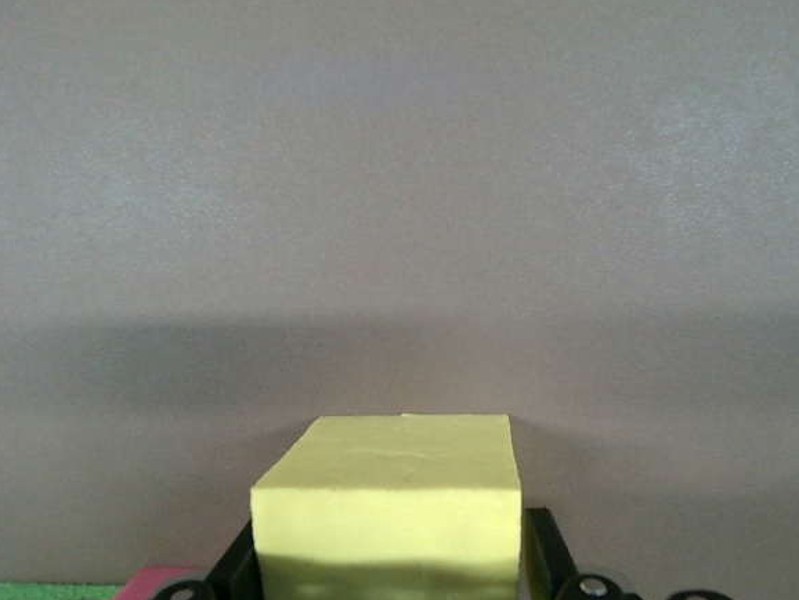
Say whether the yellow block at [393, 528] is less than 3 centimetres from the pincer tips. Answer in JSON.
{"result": false}

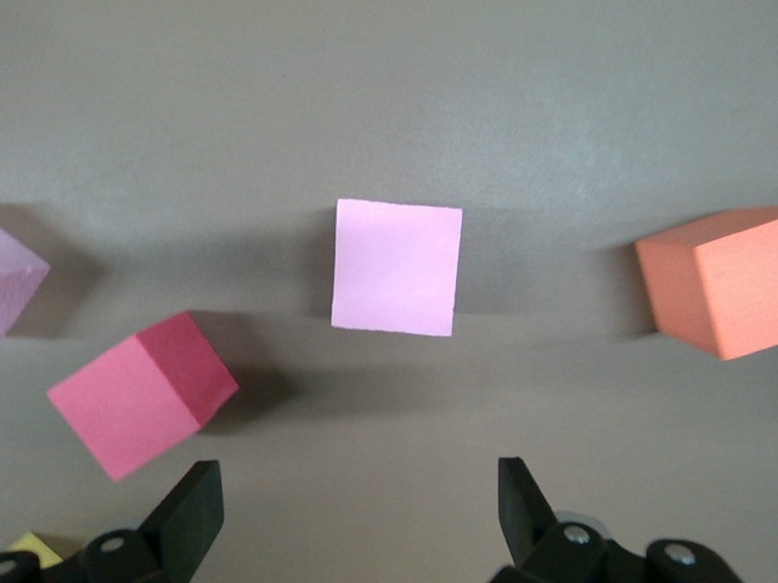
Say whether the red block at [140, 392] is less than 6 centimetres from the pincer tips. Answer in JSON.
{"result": false}

